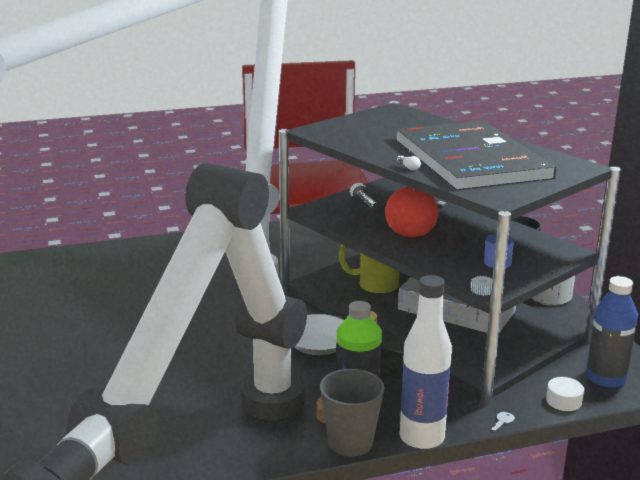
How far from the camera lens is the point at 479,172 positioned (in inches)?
49.30

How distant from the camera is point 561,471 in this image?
101.16 inches

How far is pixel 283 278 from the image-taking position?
1576mm

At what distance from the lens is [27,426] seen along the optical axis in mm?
1231

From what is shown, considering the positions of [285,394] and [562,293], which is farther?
[562,293]

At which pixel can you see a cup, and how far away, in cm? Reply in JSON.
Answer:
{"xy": [351, 419], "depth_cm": 114.2}

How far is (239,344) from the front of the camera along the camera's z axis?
56.14 inches

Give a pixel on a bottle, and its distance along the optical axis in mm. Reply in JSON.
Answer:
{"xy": [426, 370], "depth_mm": 1143}

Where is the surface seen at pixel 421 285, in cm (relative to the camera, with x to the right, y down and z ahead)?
(12.4, 5.6, 111.9)

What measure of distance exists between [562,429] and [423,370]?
24.7 centimetres

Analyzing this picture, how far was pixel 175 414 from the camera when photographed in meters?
1.258

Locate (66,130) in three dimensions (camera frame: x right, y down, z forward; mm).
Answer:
(-1480, -639, 5334)

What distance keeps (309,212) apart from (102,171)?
3.401 metres

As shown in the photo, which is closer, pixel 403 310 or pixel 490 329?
pixel 490 329

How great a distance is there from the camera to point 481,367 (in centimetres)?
134.6

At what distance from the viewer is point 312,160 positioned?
16.055 feet

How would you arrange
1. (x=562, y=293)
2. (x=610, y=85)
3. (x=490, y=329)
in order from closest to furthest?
1. (x=490, y=329)
2. (x=562, y=293)
3. (x=610, y=85)

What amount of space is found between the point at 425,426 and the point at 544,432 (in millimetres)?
182

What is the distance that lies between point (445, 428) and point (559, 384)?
183 millimetres
